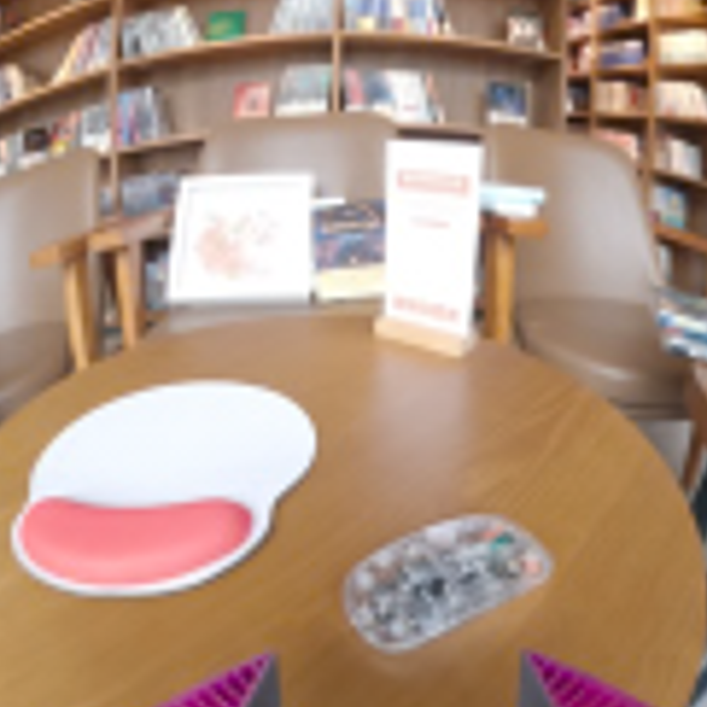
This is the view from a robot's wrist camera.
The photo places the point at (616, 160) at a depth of 44.9 inches.
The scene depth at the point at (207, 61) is 75.2 inches.
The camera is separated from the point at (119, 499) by 12.6 inches.
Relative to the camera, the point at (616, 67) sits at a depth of 110.9 inches.
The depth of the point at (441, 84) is 80.0 inches.
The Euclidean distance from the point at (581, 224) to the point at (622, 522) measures 39.9 inches.
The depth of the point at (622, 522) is 11.5 inches.
